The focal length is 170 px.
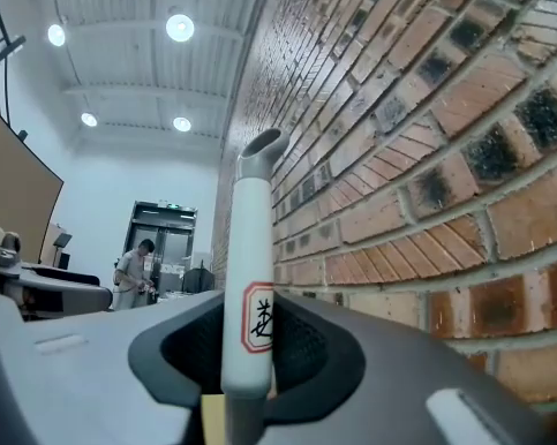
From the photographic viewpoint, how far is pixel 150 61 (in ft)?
8.21

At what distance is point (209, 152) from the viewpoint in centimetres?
563.4

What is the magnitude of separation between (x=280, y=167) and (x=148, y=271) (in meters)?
5.26

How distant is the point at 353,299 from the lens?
0.24 metres

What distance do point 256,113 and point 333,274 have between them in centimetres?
105.3

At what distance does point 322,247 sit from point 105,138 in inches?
303.95

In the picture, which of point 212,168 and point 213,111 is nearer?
point 213,111

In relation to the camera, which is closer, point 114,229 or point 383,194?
point 383,194

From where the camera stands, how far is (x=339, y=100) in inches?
11.43

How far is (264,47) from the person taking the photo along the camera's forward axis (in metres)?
0.96

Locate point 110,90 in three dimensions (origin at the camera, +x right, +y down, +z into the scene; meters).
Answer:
(-4.601, -3.658, 2.641)

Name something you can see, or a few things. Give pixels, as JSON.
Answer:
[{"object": "handle", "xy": [251, 249]}]

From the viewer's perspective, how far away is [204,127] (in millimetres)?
5075

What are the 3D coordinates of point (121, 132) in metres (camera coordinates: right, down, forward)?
(-5.655, -3.253, 4.268)

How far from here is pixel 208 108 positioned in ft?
14.32

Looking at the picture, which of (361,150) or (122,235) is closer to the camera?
(361,150)

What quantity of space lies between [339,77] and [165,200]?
5.62 meters

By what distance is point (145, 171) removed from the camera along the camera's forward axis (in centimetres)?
447.1
